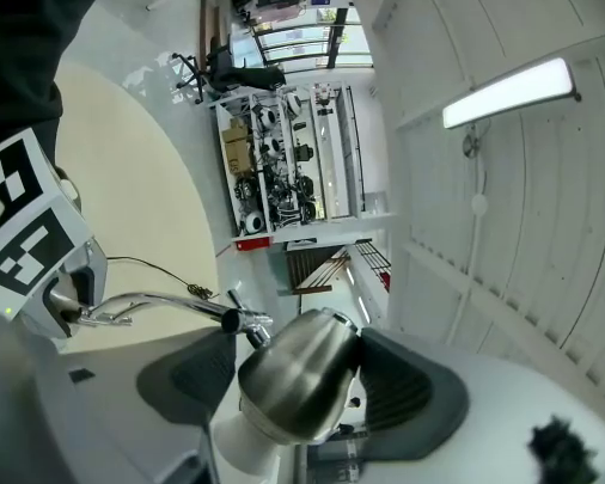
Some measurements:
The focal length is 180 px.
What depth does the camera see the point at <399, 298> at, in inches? The point at <399, 298> sits about 131.9 inches away.
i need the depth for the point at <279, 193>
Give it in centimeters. The camera is 247.1 centimeters from the point at <279, 193>.
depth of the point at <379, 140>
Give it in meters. It's 7.192 meters away.
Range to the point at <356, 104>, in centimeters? It's roughly 681.4 centimeters from the lens.
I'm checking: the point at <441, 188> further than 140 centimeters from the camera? Yes.
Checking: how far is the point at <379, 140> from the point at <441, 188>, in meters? I get 6.776 meters.
